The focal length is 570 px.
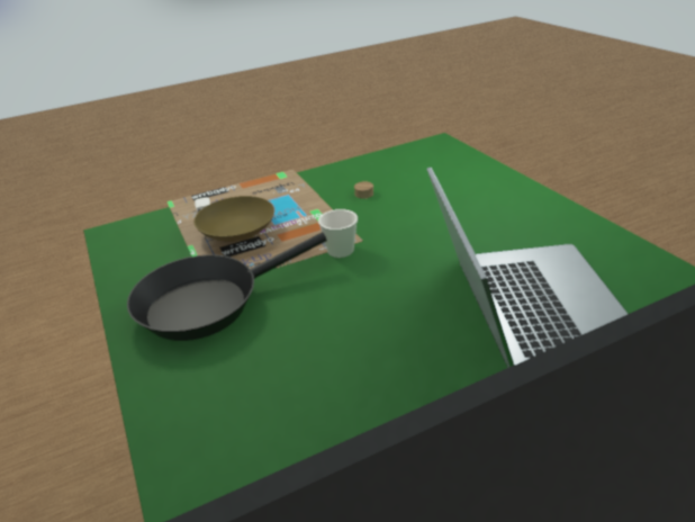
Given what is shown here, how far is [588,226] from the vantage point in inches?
49.75

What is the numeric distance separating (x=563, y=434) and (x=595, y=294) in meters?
0.604

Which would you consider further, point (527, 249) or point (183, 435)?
point (527, 249)

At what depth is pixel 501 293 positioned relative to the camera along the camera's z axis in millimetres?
1070

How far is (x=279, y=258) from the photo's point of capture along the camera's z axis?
1145 mm

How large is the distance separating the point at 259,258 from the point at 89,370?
135.3 centimetres

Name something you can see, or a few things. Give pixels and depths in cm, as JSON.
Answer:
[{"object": "bowl", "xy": [234, 218], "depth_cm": 139.4}, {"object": "cup", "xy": [339, 237], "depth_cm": 119.3}, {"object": "pan", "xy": [200, 293], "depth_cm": 115.0}, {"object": "laptop", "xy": [531, 291], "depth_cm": 106.7}]

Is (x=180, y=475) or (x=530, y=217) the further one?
(x=530, y=217)

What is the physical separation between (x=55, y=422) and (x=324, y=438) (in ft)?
5.205

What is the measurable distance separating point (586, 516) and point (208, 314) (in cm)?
72.3

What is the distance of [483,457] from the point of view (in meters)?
0.467

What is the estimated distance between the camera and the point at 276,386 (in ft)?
3.050

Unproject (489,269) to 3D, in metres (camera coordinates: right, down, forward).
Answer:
(0.282, 0.017, 1.136)

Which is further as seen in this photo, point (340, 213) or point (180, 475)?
point (340, 213)

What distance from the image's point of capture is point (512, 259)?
45.66 inches

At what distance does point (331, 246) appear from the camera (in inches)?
47.88

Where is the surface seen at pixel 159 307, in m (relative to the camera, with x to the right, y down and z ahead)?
(-0.369, 0.091, 1.120)

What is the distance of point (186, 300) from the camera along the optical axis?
113.2 cm
